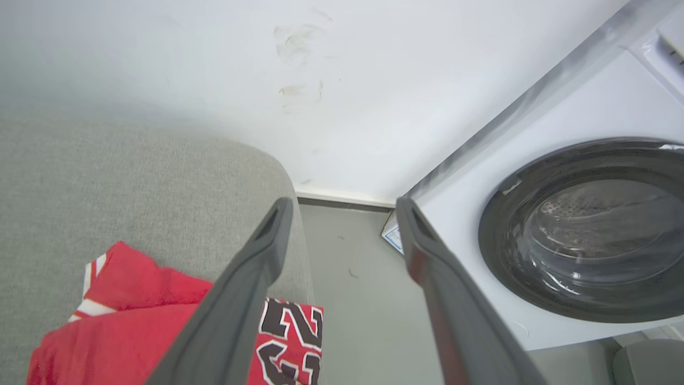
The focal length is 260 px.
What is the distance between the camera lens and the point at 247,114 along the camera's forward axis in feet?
1.737

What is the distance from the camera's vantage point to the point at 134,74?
41.7 cm

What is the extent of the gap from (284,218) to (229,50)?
1.409 feet

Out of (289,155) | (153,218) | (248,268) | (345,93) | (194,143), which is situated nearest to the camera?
(248,268)

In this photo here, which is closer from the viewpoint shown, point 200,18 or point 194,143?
point 194,143

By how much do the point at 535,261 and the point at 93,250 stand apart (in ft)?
2.672

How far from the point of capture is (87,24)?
34.5cm

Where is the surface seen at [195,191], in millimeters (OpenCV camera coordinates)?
(-152, 3, 274)

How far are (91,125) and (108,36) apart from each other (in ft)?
0.684

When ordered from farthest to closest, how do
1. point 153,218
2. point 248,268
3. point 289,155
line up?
point 289,155 > point 153,218 > point 248,268

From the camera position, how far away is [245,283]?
7.0cm

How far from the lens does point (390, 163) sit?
77.3 centimetres

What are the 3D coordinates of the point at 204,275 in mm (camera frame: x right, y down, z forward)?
(-124, 79, 237)

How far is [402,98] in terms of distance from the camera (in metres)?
0.573

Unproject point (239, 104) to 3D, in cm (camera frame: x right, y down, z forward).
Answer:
(-19.6, -16.5, 50.7)

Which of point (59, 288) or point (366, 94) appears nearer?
point (59, 288)

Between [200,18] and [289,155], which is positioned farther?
[289,155]

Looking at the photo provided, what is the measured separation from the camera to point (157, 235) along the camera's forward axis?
23.3 centimetres

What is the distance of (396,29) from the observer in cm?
44.1

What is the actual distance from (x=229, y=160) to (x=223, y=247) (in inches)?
4.49

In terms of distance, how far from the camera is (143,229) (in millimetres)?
229

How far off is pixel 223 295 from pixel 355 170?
0.710m

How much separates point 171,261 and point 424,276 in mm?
233
